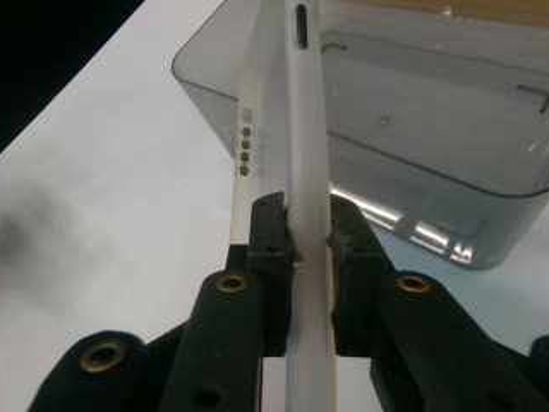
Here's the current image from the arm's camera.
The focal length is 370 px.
Need depth of point <520, 270> from the camera.
A) 30.4 in B) 8.7 in C) 16.3 in D) 4.6 in

B

Need depth of point <211, 141> from the camera.
A) 66.1 in B) 13.4 in C) 38.9 in D) 22.9 in

B

Need depth of point <163, 103> from the camera.
A) 39.1 in B) 24.4 in C) 15.3 in

C

Need depth of point <362, 174> from the camera.
A) 3.3 in B) 12.3 in C) 5.1 in D) 7.9 in

D

Need depth of point <357, 48> from the camera.
A) 13.5 in B) 19.8 in

A

Need depth of point <294, 222> from the camera.
A) 2.5 in B) 1.7 in C) 1.2 in D) 3.6 in

D

Give me the range from the camera to point <364, 201>.
A) 5.1 in B) 9.2 in C) 29.0 in D) 16.3 in

B

